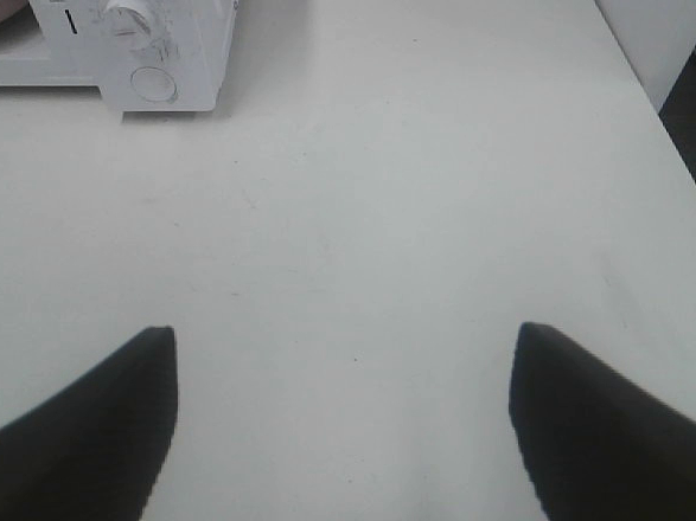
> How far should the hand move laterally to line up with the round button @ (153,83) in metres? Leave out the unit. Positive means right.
-0.149
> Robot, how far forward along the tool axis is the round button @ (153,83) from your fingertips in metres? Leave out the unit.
0.399
